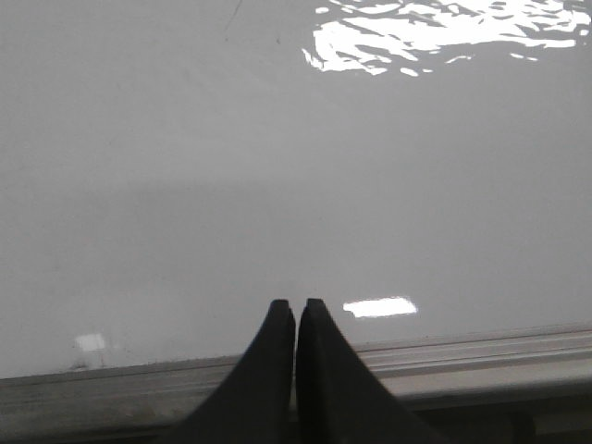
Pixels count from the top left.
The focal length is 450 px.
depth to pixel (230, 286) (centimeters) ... 16
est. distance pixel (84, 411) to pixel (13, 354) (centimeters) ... 4
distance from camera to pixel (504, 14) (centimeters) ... 17
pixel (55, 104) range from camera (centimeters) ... 18
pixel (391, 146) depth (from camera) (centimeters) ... 17
